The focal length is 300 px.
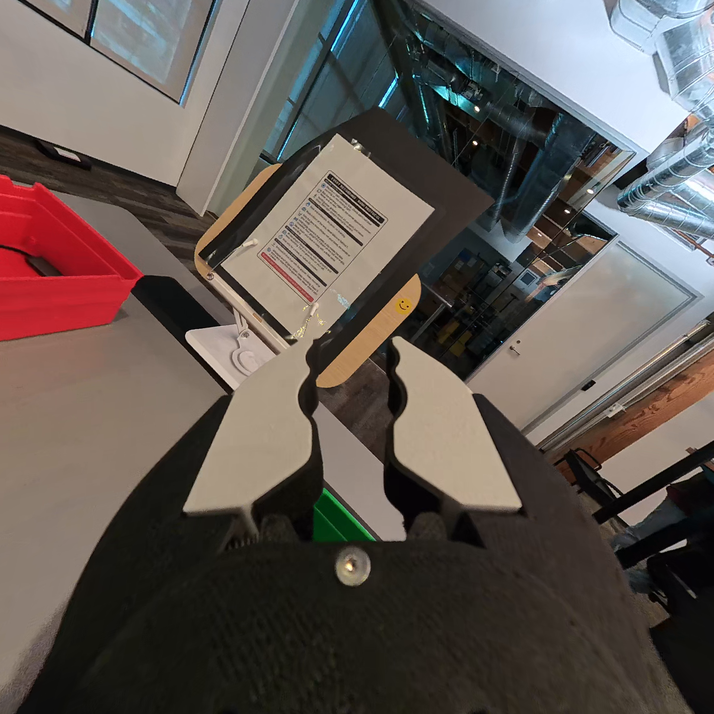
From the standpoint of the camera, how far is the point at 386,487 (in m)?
0.076

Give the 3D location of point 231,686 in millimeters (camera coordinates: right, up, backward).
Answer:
(-16, -42, -38)

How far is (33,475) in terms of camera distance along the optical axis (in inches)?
11.13

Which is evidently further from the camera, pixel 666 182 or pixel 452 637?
pixel 666 182

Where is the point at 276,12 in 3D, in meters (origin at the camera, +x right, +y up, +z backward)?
(-0.661, 2.827, -2.458)

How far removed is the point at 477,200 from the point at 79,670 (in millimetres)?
619

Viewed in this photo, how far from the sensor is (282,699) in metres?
0.038

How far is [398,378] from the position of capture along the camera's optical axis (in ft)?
0.332

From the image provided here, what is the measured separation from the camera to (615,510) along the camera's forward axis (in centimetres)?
142.7

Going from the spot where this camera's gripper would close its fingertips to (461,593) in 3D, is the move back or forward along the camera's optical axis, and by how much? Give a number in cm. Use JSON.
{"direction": "back", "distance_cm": 9.8}

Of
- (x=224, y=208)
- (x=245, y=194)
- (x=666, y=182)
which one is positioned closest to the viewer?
(x=245, y=194)

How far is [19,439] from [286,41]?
3.813 m

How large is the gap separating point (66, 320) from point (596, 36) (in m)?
3.178

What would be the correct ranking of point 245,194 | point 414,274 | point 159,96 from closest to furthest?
point 414,274 → point 245,194 → point 159,96

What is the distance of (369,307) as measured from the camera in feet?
1.495

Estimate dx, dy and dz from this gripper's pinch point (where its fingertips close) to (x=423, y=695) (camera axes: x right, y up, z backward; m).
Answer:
(0.010, -0.050, 0.107)

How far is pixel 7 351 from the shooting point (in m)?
0.347

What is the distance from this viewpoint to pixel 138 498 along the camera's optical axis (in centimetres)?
6.4

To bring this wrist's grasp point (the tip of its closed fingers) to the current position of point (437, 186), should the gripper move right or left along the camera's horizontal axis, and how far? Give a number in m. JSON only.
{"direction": "right", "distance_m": 0.137}

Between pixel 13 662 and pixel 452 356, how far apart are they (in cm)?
449.8

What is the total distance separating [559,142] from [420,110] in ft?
8.897

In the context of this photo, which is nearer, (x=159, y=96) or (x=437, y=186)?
(x=437, y=186)

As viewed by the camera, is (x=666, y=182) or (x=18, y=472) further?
(x=666, y=182)

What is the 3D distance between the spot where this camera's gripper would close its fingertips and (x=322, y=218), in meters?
0.393

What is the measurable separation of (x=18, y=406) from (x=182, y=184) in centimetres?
364.7

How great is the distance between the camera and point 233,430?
0.081 meters

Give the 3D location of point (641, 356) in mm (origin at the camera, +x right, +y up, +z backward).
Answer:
(3066, 6, -3230)
